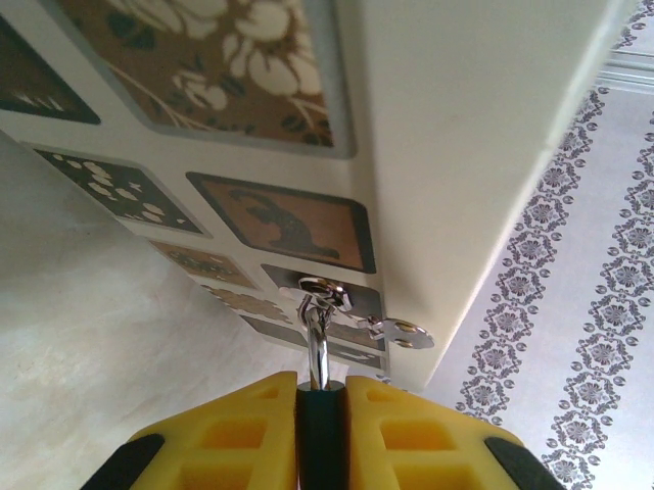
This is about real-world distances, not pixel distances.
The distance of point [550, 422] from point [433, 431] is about 25.6 inches.
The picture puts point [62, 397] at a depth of 4.8 inches.
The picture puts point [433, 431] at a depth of 2.7 inches.
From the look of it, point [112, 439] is 5.8 inches from the camera.
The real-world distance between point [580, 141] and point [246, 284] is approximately 26.9 inches.
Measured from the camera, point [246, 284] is 4.5 inches away.
